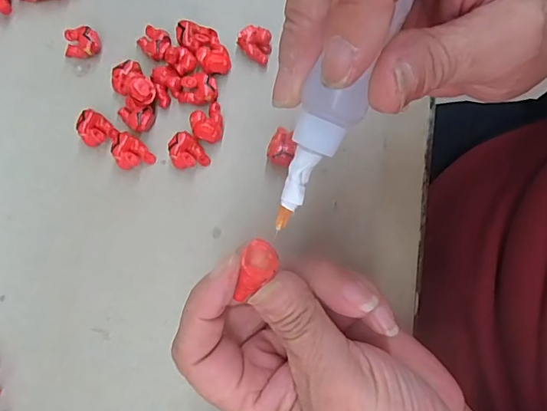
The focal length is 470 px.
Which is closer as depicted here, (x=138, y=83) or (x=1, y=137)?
(x=138, y=83)

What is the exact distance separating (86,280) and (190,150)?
9.2cm

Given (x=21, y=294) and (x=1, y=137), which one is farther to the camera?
(x=1, y=137)

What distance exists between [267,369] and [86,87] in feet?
0.668

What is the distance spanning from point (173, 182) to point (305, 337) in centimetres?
13.2

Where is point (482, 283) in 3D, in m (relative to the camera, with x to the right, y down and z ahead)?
(0.125, 0.046, 0.279)

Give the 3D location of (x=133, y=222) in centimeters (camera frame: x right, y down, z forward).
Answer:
(-8.0, 1.0, 26.5)

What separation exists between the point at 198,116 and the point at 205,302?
13.0 cm

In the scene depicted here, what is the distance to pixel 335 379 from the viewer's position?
0.171 m

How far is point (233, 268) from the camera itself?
0.172m

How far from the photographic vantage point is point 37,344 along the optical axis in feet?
0.832

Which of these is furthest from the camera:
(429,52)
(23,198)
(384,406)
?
(23,198)

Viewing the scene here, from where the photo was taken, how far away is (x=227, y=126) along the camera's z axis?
0.277m

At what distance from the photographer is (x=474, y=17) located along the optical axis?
14.8 centimetres

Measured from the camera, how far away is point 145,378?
0.814 feet

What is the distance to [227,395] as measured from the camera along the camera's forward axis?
7.11 inches

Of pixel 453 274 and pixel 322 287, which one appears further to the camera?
pixel 453 274

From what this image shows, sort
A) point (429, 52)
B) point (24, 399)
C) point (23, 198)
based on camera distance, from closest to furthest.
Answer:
point (429, 52) → point (24, 399) → point (23, 198)

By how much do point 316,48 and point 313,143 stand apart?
0.099ft

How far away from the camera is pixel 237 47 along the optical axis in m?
0.285

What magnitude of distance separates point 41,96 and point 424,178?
0.241 meters

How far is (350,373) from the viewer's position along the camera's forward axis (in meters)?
0.173

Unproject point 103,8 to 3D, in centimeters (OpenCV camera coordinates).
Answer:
(-10.7, -12.4, 29.3)
